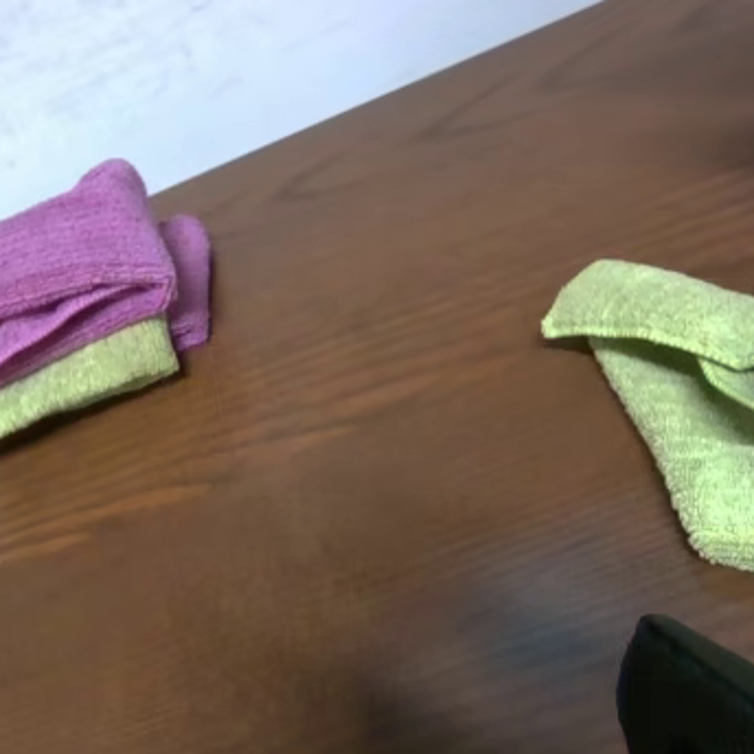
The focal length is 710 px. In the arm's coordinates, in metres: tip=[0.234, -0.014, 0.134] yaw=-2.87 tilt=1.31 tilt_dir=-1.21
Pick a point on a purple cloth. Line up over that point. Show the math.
Purple cloth: pixel (40, 277)
Spot straight below the gripper: below the picture
Offset right in the picture: about -0.151 m
Offset up in the picture: about 0.255 m
Picture right, in the arm's axes = (cos(yaw), sin(yaw)) = (cos(-2.87), sin(-2.87)) = (-0.963, -0.268)
Picture up, in the arm's axes = (-sin(yaw), cos(yaw)) = (0.268, -0.963)
Move = offset right * picture right + offset up * picture up = -0.151 * (-0.963, -0.268) + 0.255 * (0.268, -0.963) = (0.214, -0.205) m
Target = tip + move = (0.234, -0.014) + (0.214, -0.205) = (0.448, -0.219) m
Distance to move = sqrt(0.214^2 + (-0.205)^2) = 0.296 m
Already lined up (within 0.02 m)? 0.296 >= 0.02, so no
